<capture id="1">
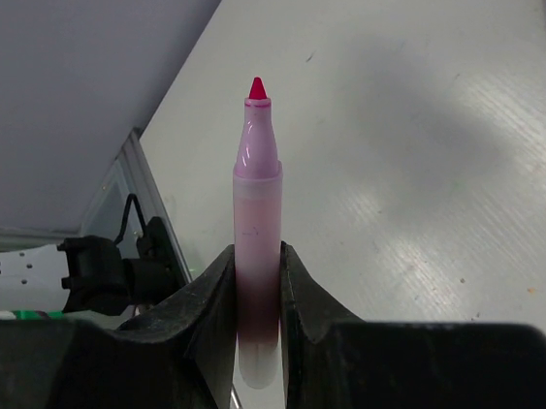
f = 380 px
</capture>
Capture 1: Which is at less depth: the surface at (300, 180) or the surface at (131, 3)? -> the surface at (300, 180)
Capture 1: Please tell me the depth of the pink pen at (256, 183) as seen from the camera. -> 10.3 cm
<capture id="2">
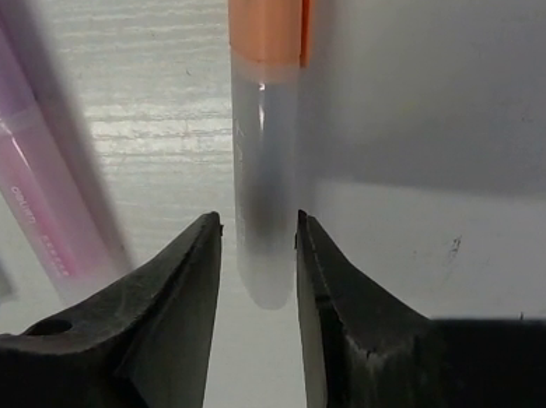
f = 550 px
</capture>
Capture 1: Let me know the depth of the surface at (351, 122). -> 37.5 cm
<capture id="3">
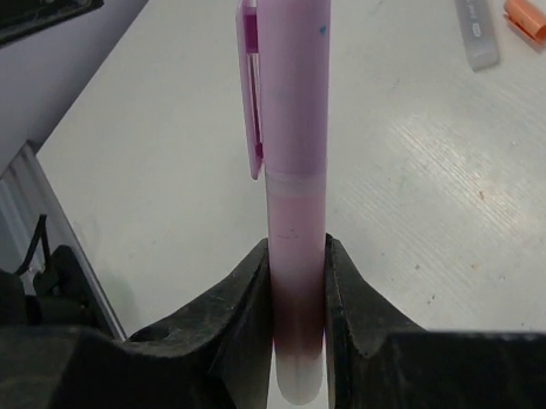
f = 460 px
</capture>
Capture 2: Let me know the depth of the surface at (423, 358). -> 3.5 cm
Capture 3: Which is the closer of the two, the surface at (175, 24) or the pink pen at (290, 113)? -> the pink pen at (290, 113)
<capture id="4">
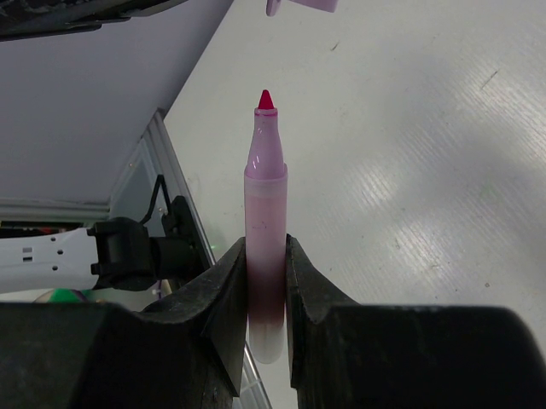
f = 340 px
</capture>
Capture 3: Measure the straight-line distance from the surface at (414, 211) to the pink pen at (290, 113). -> 30.1 cm
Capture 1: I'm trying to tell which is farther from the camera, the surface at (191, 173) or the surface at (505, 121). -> the surface at (191, 173)
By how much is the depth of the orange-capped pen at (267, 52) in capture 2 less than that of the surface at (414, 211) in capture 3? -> 24.3 cm
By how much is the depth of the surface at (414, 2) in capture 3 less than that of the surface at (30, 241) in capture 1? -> 33.8 cm
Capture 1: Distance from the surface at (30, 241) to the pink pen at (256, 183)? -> 80.3 cm
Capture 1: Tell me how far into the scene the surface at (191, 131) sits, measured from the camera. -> 56.7 cm
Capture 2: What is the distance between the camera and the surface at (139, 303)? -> 8.8 cm
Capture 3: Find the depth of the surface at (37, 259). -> 62.6 cm
